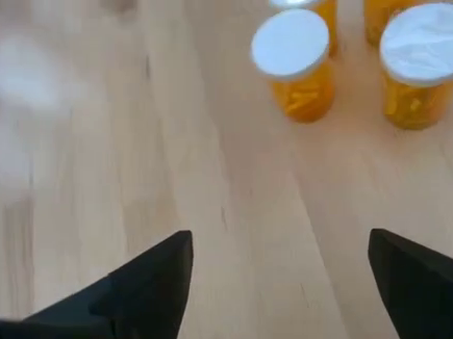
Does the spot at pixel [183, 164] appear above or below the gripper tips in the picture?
Above
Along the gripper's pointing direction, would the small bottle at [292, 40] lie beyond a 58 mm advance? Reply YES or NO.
YES
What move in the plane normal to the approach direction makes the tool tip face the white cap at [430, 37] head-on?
Right by 78 mm, then up by 67 mm
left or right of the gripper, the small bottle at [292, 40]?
Right
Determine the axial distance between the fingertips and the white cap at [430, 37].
90 mm
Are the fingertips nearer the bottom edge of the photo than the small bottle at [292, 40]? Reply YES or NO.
YES
